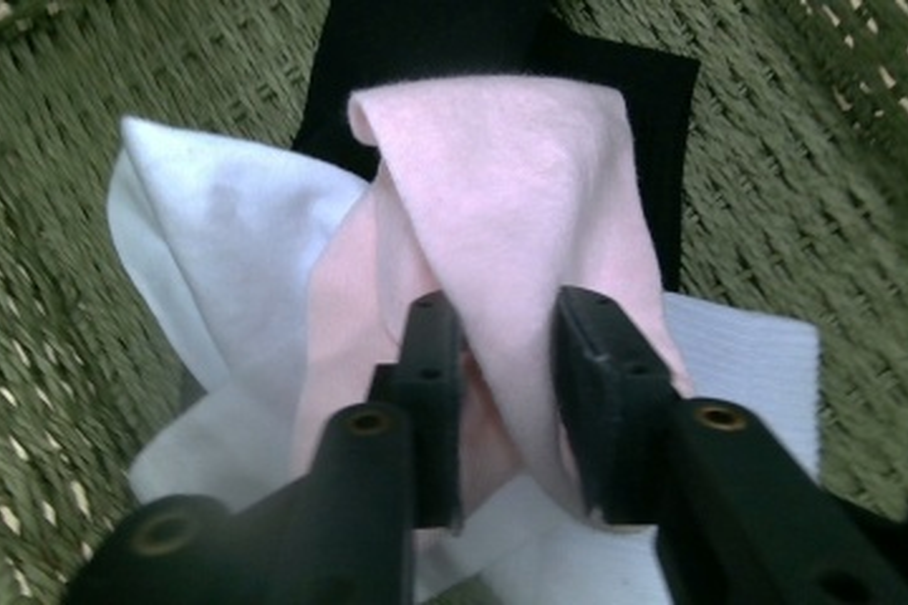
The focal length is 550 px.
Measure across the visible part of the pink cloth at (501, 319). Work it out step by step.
Physical size ≈ 8.5 cm
Endpoints: (484, 496), (526, 80)
Size in pixels = √((526 - 484)² + (496 - 80)²) = 418 px
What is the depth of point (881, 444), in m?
0.164
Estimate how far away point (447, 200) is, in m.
0.098
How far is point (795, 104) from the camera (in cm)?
17.2
